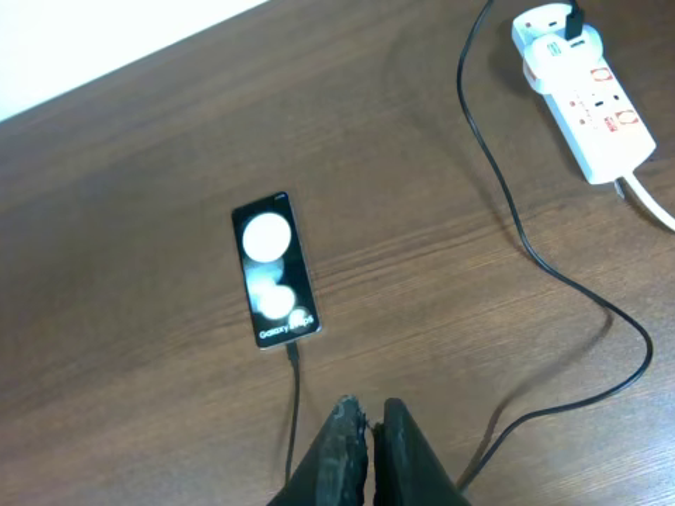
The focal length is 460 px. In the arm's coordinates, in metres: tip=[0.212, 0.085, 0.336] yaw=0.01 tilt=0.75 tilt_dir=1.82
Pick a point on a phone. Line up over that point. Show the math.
Phone: at (270, 252)
Where the gripper would land: (456, 399)
Offset right in the picture ≈ -0.193 m
Offset up in the picture ≈ 0.152 m
Picture right, in the arm's axes = (cos(yaw), sin(yaw)) = (cos(0.01), sin(0.01)) = (1.000, 0.010)
Picture up, in the arm's axes = (-sin(yaw), cos(yaw)) = (-0.010, 1.000)
Move = offset right × picture right + offset up × picture up = -0.193 × (1.000, 0.010) + 0.152 × (-0.010, 1.000) = (-0.195, 0.150) m
Target = tip + move = (0.212, 0.085) + (-0.195, 0.150) = (0.017, 0.235) m
Length of the move = √((-0.195)² + 0.150²) = 0.246 m
Lined up before moving (within 0.02 m)? 0.246 ≥ 0.02, so no
